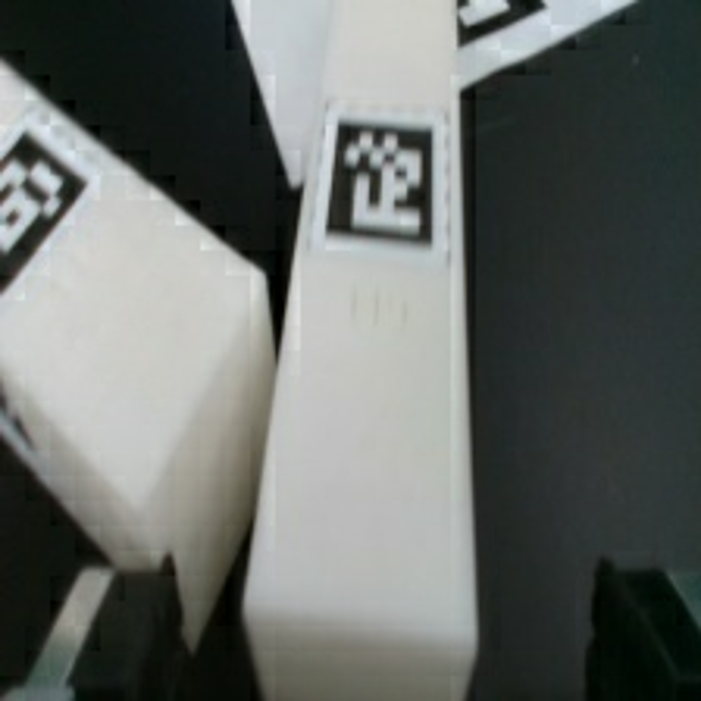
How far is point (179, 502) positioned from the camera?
0.082 metres

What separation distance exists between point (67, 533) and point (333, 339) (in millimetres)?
64

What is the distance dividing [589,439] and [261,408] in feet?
0.228

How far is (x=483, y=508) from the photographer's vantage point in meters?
0.101

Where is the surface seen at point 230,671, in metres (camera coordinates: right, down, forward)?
(-0.023, 0.034, 0.091)

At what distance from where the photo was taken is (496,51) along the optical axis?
0.161 meters

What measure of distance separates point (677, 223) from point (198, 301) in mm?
120

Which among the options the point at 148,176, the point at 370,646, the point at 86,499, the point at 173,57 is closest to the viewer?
the point at 370,646

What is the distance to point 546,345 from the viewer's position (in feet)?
0.380

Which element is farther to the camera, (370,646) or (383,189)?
(383,189)

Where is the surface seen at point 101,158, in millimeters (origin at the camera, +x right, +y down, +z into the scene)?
(-54, -22, 105)

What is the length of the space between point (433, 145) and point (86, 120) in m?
0.114

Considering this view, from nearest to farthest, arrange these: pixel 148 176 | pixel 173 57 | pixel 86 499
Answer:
pixel 86 499, pixel 148 176, pixel 173 57

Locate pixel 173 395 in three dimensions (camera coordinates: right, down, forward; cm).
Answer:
(-3.0, 0.5, 8.3)

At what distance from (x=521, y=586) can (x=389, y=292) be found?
41 mm

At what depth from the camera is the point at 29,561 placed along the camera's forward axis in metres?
0.100

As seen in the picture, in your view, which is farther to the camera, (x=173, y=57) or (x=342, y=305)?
(x=173, y=57)

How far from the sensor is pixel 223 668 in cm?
9.1

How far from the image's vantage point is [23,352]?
0.086m

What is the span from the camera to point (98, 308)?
0.295ft

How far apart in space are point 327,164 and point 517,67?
87mm

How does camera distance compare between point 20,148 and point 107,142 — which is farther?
point 107,142

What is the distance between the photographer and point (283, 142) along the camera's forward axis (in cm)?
14.7
